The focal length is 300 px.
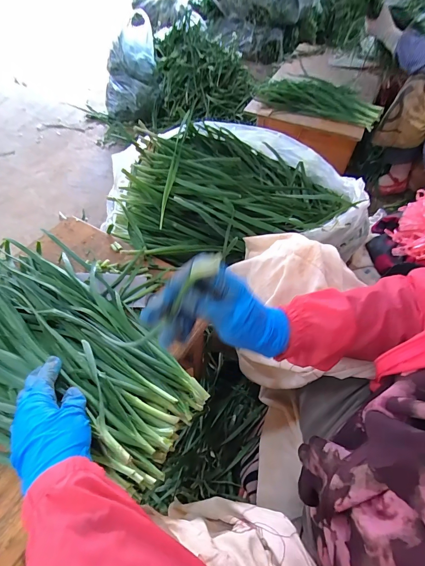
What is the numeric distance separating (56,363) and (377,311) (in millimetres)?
381

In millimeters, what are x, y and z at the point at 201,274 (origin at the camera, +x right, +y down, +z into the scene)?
(-9, -5, 250)

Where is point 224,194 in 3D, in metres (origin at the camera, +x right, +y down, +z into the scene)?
(0.026, -0.176, 0.656)

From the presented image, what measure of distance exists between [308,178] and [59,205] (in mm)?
998

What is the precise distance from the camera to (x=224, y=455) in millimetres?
622

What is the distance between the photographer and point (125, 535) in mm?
204

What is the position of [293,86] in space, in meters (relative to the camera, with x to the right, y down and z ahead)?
(0.312, -0.733, 1.271)

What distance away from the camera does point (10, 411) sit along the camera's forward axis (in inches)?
13.70

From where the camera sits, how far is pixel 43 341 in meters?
0.411

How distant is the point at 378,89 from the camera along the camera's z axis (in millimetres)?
1583

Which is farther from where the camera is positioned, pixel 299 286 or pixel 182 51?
pixel 182 51

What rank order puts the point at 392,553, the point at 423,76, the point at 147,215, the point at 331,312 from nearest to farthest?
the point at 392,553 → the point at 331,312 → the point at 147,215 → the point at 423,76

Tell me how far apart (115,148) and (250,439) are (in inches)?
59.94

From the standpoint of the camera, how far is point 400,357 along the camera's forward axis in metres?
0.285

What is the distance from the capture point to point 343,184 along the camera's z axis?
0.759 metres

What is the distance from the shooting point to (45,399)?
293 millimetres

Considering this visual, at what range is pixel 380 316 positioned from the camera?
0.340 metres

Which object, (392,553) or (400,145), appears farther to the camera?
(400,145)

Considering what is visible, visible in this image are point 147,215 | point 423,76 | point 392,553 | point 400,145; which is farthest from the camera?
point 400,145

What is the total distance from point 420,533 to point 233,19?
110.82 inches

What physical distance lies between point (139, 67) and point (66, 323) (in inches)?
64.09

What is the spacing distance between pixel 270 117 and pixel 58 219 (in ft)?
3.035

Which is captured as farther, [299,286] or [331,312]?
[299,286]
